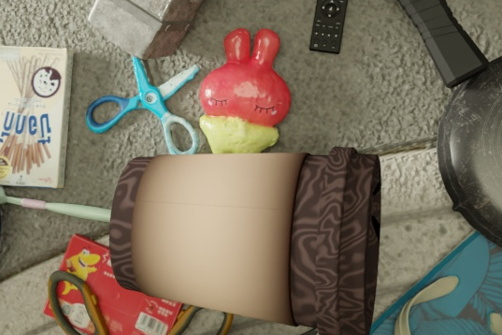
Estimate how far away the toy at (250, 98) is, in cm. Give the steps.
Edge pixels: (244, 28), (244, 153)
Actual size ≈ 12.5 cm
Size in pixels = 153 - 28 = 125 px
Focal length ≈ 860 px
Depth = focal length · actual size / size in pixels = 860 · 12.5 / 125 = 86.0 cm
